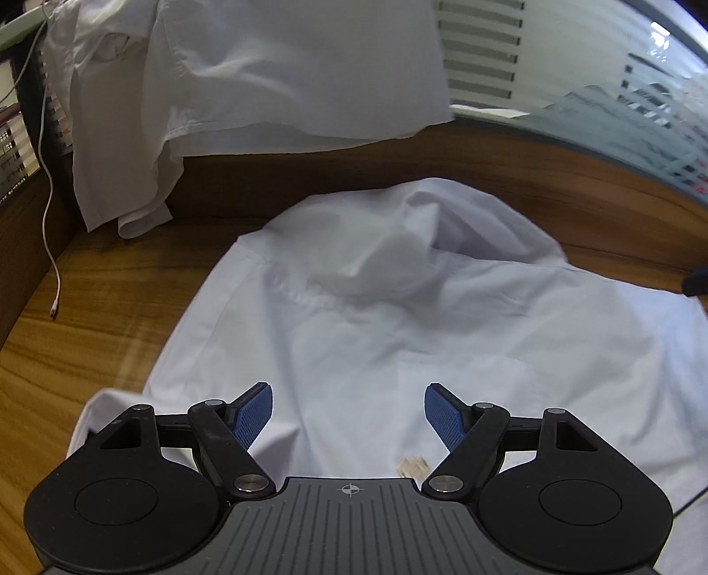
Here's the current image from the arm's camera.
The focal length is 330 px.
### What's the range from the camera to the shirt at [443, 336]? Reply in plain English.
Maybe 0.24 m.

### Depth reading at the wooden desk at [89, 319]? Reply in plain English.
I'd say 0.26 m.

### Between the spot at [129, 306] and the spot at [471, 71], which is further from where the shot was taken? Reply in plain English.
My answer is the spot at [129, 306].

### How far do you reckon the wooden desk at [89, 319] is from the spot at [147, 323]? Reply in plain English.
Around 0.08 m.

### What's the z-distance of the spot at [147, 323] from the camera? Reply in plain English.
About 0.26 m.

